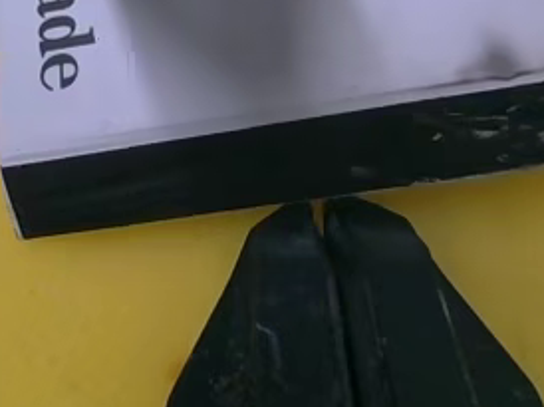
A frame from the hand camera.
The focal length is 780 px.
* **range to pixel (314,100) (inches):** 3.7
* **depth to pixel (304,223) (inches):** 3.5
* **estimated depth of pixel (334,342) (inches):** 2.8
